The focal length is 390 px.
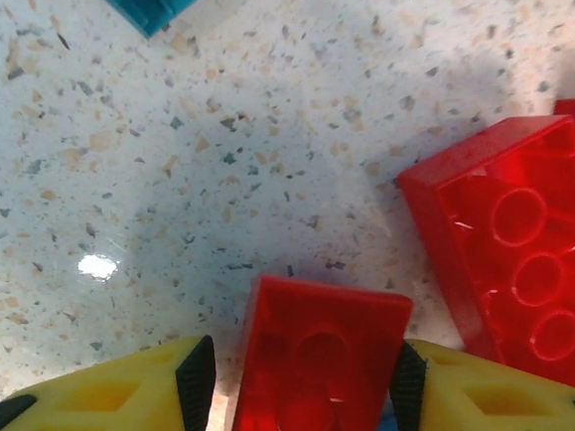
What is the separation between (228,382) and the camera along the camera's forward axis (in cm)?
10.4

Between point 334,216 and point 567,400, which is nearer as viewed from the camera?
point 567,400

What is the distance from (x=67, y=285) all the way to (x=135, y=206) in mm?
26

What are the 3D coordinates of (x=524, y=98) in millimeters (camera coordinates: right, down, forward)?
(60, -30, 95)

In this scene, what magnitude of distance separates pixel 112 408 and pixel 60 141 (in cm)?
5.7

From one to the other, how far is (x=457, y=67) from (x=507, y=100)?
16 mm

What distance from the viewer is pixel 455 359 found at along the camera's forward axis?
7.5 centimetres

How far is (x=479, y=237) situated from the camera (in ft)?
0.27

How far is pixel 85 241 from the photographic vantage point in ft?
0.30

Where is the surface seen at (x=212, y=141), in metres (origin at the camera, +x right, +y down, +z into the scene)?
(-0.017, -0.017, 0.089)

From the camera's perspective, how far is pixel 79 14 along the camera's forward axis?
0.08 metres

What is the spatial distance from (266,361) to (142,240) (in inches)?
1.59

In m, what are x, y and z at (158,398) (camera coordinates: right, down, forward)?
(-0.021, 0.029, 0.062)

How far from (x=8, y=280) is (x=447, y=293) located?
107 mm

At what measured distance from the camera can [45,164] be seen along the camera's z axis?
0.09 metres

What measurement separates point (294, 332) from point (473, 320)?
0.144 ft

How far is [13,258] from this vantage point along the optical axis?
9.0cm

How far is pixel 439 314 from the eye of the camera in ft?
0.35

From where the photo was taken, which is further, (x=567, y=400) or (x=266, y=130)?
(x=266, y=130)

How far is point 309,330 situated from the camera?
3.20 inches
